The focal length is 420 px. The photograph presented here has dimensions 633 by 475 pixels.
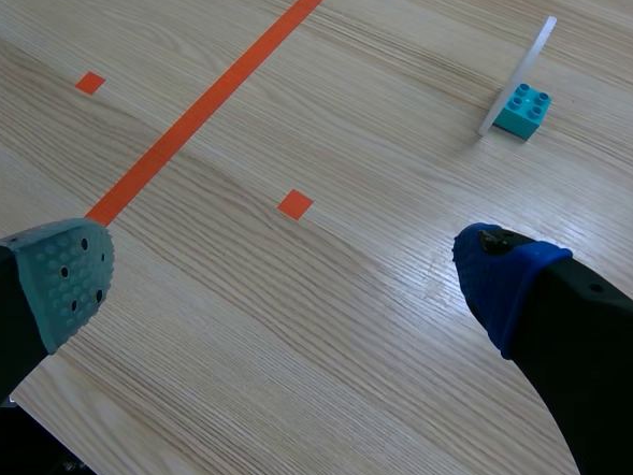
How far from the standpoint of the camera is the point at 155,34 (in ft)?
1.28

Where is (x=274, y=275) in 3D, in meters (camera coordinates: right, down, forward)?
(-0.029, 0.027, 0.296)

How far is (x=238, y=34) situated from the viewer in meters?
0.39

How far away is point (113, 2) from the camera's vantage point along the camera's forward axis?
1.345ft

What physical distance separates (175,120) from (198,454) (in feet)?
0.82

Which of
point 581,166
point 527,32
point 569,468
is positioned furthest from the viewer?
point 527,32

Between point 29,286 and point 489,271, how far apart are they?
3.86 inches

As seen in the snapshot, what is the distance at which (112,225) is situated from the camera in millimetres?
313

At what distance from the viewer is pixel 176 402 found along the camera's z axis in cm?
26.3

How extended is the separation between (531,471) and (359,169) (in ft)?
0.75

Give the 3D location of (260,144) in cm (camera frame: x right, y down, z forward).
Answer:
(-4.5, -7.5, 34.0)

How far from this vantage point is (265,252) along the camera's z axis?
0.30 m

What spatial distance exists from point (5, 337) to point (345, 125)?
0.986 feet

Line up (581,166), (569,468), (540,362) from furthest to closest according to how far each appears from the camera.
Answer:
(581,166), (569,468), (540,362)

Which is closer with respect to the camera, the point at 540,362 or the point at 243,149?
the point at 540,362

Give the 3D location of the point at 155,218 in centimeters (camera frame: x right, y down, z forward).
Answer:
(-12.0, -1.4, 31.5)

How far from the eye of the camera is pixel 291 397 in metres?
0.26

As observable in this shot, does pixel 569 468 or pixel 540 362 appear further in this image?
pixel 569 468

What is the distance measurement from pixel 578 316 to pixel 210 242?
265 mm

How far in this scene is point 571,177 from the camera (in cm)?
32.5

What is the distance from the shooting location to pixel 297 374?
270 millimetres

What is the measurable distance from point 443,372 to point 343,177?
15.7cm

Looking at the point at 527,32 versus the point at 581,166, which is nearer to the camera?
the point at 581,166
